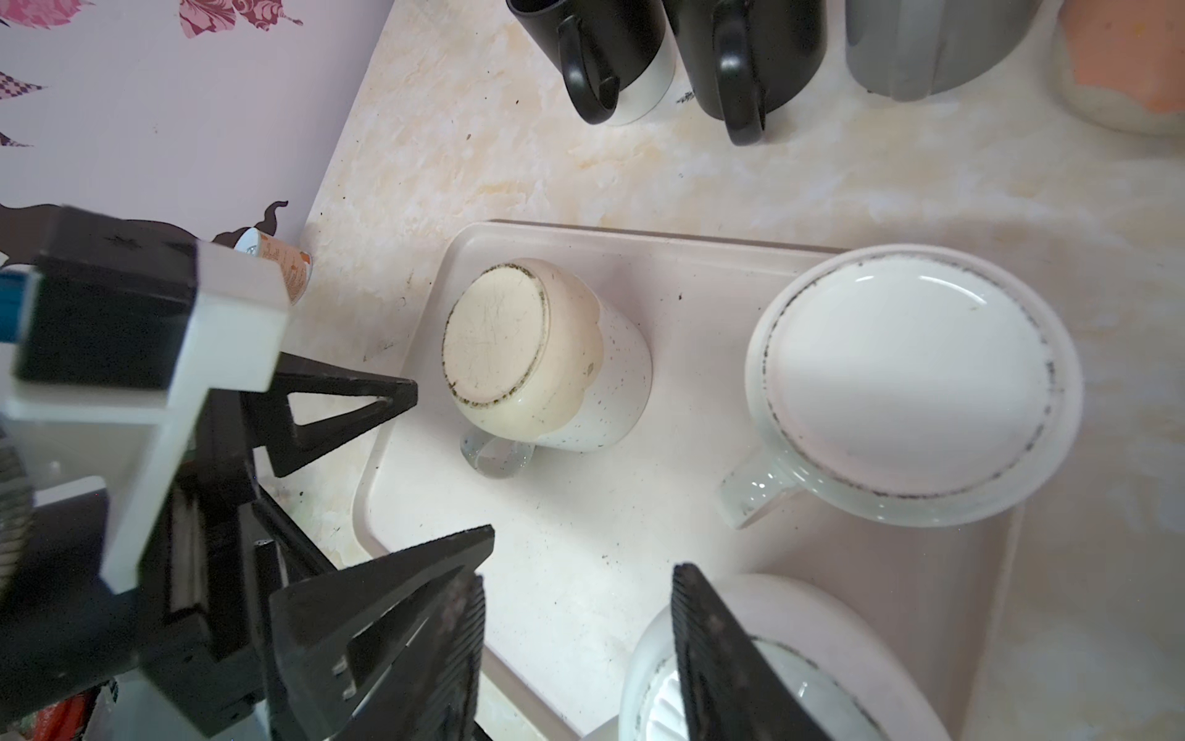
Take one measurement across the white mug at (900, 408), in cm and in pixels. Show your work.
Real size ≈ 8.0 cm
Edge pixels: (899, 244), (901, 524)
Size in pixels = √((901 − 899)² + (524 − 244)²) = 280 px
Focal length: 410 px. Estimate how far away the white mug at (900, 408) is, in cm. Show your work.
Distance = focal length × real size / size in pixels = 410 × 8.0 / 280 = 11.7 cm
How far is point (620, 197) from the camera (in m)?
0.30
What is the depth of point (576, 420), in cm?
20.6
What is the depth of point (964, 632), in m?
0.16
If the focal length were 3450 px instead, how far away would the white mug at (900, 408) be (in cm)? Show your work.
Distance = focal length × real size / size in pixels = 3450 × 8.0 / 280 = 98.6 cm
